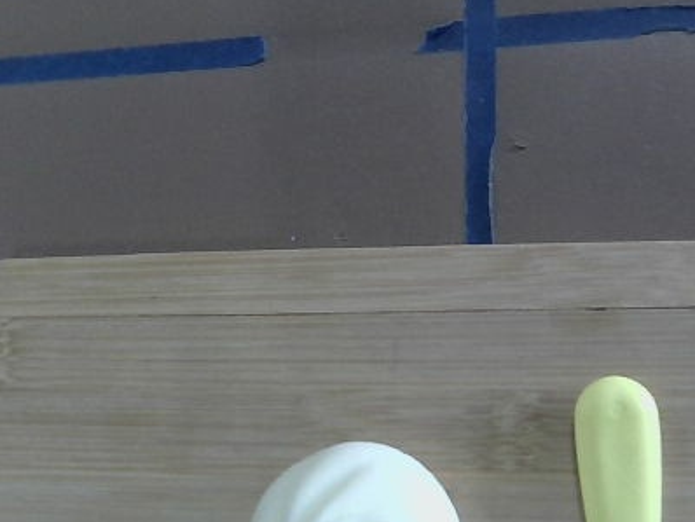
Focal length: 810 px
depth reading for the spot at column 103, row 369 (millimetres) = 257
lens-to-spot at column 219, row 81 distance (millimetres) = 279
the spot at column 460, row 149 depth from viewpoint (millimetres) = 254
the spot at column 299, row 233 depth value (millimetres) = 264
